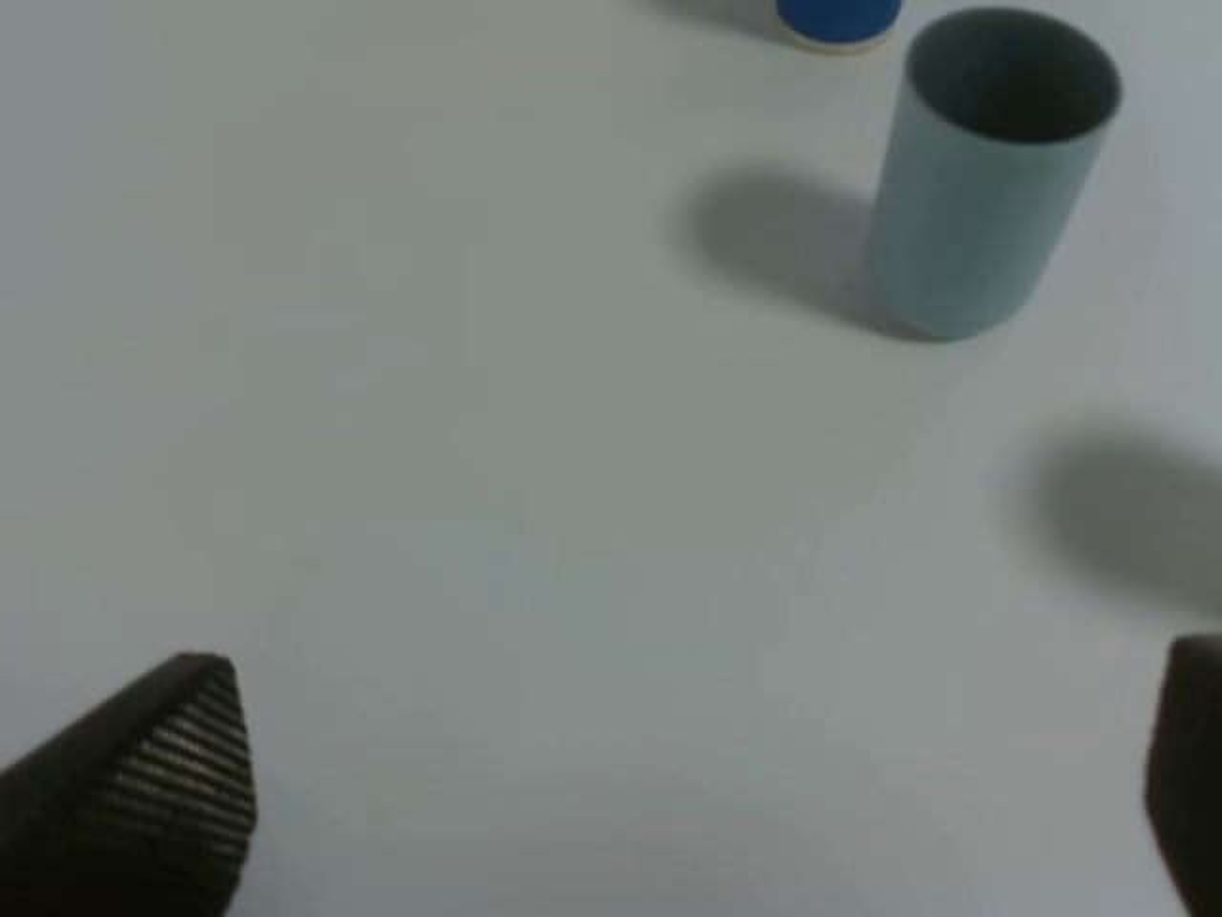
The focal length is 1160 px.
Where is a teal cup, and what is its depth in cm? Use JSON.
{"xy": [993, 172], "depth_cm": 36.8}
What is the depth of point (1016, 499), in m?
0.40
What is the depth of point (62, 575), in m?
0.39
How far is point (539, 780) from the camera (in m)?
0.35
